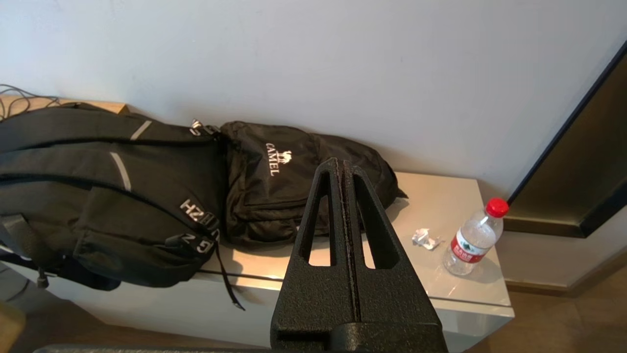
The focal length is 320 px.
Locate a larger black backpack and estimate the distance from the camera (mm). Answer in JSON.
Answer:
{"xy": [97, 196], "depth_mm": 516}

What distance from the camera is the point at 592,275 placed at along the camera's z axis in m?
1.114

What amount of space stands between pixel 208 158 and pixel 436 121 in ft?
1.687

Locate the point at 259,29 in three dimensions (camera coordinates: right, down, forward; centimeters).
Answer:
(-10.4, -29.5, 61.7)

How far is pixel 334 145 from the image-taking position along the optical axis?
75.6cm

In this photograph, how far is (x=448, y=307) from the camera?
0.610 metres

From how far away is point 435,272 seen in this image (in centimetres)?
65.9

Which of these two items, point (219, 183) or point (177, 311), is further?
point (177, 311)

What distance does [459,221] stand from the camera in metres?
0.745

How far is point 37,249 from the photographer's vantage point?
1.540ft

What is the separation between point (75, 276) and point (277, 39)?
22.36 inches

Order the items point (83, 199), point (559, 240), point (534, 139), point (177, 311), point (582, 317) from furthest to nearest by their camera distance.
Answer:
point (582, 317) → point (559, 240) → point (177, 311) → point (534, 139) → point (83, 199)

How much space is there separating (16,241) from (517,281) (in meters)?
1.461

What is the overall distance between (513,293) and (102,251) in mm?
1358

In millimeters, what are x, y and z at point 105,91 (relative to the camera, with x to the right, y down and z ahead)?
(-514, -223, 784)

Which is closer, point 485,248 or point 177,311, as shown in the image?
point 485,248

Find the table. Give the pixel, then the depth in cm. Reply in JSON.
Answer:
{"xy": [440, 196], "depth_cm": 79.6}

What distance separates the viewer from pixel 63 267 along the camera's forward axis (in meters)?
0.525

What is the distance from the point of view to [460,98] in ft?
2.220
